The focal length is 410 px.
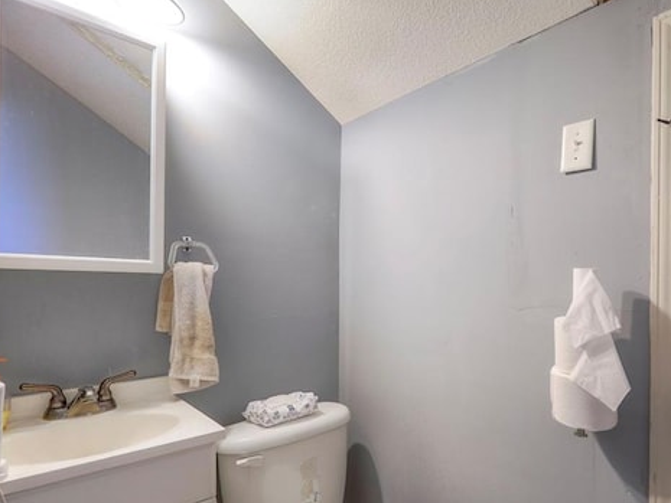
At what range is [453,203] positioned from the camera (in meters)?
1.29

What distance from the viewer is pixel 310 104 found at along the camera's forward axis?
5.70 ft

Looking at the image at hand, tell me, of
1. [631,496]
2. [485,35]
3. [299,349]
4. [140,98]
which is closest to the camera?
[631,496]

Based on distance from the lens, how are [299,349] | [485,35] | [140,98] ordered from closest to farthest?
[485,35], [140,98], [299,349]

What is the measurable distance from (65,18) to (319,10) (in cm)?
74

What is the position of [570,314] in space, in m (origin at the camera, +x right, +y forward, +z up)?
(0.51, 0.84, -0.14)

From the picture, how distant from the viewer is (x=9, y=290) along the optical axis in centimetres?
121

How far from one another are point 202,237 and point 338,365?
78 centimetres

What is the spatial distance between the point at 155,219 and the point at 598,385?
4.23 feet

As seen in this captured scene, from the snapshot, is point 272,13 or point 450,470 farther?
point 272,13

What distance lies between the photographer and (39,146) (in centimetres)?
124

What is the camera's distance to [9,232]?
1178mm

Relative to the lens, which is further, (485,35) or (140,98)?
(140,98)

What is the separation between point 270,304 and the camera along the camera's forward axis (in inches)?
63.7

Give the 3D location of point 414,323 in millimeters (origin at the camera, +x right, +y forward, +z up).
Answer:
(285, 1434, -255)

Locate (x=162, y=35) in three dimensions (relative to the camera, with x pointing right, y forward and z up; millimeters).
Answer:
(-555, 1432, 705)

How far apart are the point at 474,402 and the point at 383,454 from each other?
52 cm

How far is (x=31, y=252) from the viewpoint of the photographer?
1.20 meters

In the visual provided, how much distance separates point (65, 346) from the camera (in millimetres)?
1274

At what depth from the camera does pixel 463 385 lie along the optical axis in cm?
125

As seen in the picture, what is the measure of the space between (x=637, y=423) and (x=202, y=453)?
1.05m

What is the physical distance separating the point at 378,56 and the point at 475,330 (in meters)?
0.98

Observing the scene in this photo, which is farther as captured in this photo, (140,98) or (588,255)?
(140,98)
